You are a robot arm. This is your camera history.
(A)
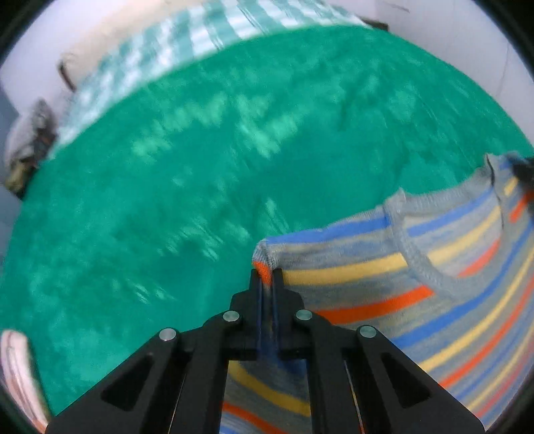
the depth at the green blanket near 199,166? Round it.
From the lens, the green blanket near 199,166 is about 0.19 m away.
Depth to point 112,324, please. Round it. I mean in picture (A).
Point 112,324 sits 0.13 m from the camera.
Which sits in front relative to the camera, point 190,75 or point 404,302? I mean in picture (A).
Point 190,75 and point 404,302 differ in depth, and the closer of them is point 404,302.
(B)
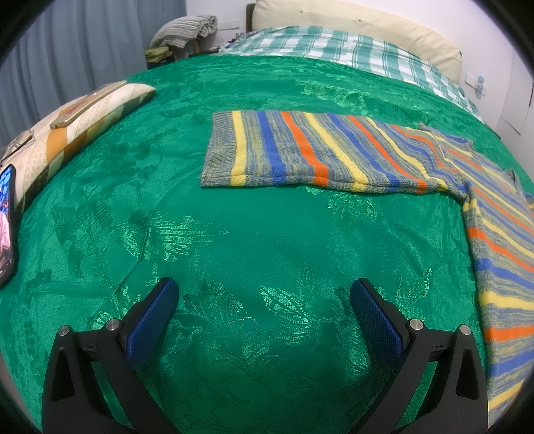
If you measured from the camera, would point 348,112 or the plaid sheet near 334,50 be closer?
Between the plaid sheet near 334,50 and point 348,112, the nearer to the camera turns out to be point 348,112.
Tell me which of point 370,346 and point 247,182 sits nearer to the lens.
In the depth comparison of point 370,346 and point 247,182, the closer one is point 370,346.
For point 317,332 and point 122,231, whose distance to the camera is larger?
Comparing point 122,231 and point 317,332, the more distant object is point 122,231.
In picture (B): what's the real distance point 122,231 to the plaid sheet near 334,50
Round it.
The direct distance between point 122,231 and the plaid sheet near 334,50 works out to 1.26 m.
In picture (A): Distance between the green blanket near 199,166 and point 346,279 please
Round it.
The direct distance between the green blanket near 199,166 and point 346,279 works out to 0.16 m.
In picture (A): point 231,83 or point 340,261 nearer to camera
In the depth comparison of point 231,83 and point 340,261, the closer one is point 340,261.
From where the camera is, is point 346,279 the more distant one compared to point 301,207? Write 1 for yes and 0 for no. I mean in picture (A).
0
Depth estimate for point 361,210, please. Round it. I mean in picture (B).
The distance between the camera and point 361,210 comes out to 0.12 m.
